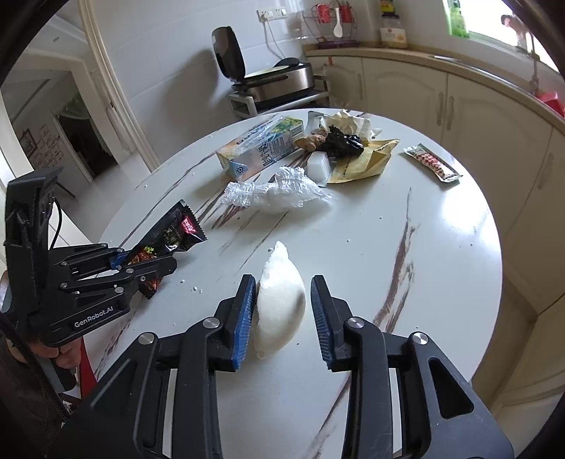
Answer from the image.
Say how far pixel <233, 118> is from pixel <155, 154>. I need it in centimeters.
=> ~45.4cm
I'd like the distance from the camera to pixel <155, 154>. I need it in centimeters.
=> ~94.7cm
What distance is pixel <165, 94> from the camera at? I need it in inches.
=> ~31.0in
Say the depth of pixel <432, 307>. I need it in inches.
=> ~4.4in
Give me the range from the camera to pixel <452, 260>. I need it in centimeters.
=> ~12.9cm
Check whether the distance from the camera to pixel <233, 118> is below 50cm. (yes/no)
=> No
